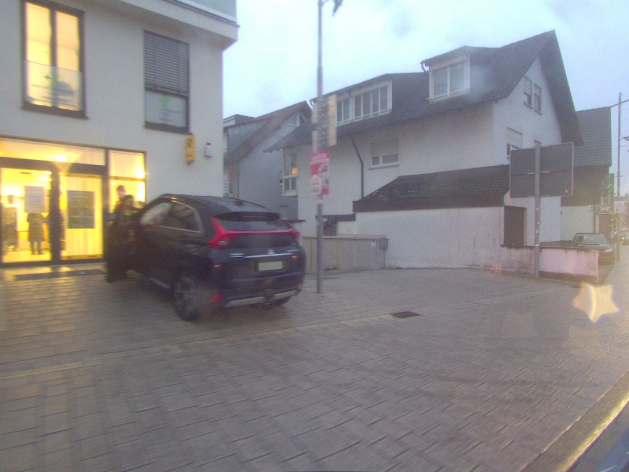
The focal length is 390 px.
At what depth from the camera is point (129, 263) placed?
6.53 m

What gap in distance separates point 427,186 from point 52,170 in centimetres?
1256

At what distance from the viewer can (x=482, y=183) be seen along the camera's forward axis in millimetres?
14143

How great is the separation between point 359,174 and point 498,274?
36.8 ft

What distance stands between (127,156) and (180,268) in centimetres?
613

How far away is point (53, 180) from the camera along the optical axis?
9.27 meters

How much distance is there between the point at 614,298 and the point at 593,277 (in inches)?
114

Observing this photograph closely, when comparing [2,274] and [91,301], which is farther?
[2,274]

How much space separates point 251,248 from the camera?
17.8 feet

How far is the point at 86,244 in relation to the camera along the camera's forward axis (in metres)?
9.76

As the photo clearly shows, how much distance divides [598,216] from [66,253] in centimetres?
3290

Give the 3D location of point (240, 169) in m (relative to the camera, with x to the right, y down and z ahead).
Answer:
(-5.55, -4.80, 29.51)

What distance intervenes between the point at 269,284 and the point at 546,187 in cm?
1000

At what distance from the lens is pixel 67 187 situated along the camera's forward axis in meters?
9.48

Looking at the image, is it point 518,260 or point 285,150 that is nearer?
point 518,260

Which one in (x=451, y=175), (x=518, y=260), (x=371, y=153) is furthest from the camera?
(x=371, y=153)

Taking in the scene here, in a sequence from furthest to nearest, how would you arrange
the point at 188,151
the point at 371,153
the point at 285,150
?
the point at 285,150
the point at 371,153
the point at 188,151

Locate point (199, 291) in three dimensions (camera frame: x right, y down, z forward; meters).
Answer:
(-1.51, 0.70, 5.20)

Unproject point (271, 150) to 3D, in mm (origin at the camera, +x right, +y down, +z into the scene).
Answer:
(-3385, -6616, 31426)

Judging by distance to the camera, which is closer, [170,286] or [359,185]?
[170,286]

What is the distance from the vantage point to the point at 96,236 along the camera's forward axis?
9.76m

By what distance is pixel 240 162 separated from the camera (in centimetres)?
2950

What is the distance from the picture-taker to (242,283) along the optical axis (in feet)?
17.4
